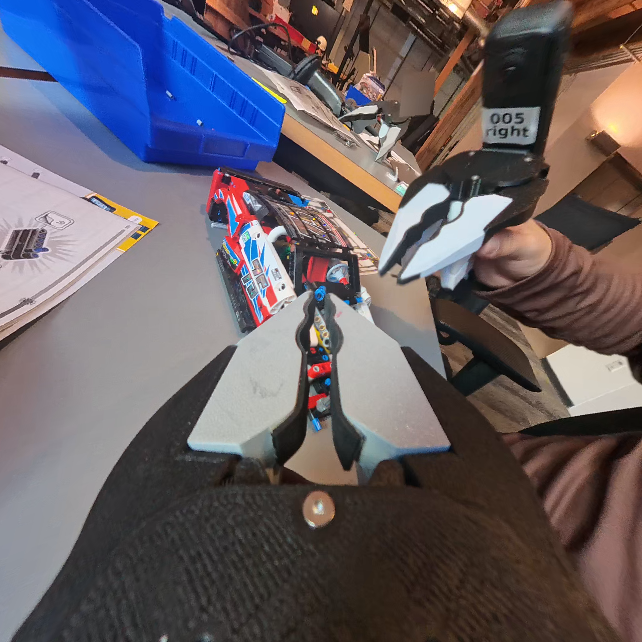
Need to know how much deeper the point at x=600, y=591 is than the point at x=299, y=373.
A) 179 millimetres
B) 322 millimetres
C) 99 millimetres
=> C)
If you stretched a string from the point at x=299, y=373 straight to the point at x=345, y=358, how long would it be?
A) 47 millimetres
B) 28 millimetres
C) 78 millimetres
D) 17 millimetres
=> D)
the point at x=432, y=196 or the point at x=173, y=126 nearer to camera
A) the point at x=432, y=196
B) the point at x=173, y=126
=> A)
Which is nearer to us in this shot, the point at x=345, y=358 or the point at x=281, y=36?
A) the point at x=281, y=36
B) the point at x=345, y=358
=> B)
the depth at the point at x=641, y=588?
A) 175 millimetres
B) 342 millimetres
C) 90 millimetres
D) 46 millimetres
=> A)
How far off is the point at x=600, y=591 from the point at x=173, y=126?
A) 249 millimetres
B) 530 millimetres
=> B)
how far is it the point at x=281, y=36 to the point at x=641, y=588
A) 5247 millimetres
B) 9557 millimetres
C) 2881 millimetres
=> A)
